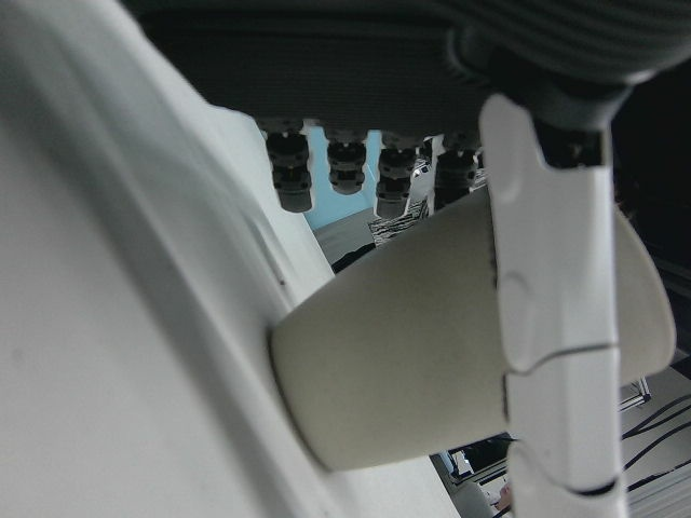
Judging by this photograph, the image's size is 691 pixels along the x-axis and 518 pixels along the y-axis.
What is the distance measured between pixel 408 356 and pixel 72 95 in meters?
0.102

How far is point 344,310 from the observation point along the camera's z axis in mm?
145

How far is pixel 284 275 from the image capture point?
0.840ft

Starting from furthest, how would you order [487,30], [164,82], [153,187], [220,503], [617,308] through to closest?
1. [164,82]
2. [153,187]
3. [617,308]
4. [220,503]
5. [487,30]

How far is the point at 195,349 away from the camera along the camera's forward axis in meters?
0.108

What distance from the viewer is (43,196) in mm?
80

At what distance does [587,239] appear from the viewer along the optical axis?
0.074m

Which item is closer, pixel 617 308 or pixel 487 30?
pixel 487 30

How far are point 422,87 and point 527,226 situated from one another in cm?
2.8

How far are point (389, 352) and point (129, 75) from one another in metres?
0.118

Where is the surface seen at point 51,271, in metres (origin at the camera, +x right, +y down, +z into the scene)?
(-0.043, 0.002, 0.073)

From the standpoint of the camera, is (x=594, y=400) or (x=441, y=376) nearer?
(x=594, y=400)

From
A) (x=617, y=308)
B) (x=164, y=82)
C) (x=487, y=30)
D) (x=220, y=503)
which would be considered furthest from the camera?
(x=164, y=82)

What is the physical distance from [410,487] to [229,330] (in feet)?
0.839

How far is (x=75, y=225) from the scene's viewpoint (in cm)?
8.5

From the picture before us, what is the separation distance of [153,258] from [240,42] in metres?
0.054

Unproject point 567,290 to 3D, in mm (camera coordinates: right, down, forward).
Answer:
(33, 5, 76)

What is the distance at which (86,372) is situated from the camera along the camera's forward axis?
2.74 inches

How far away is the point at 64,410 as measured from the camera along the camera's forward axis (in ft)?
0.203

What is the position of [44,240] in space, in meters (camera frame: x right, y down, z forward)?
(-0.045, -0.003, 0.075)

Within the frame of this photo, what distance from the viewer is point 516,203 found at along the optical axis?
0.256 ft
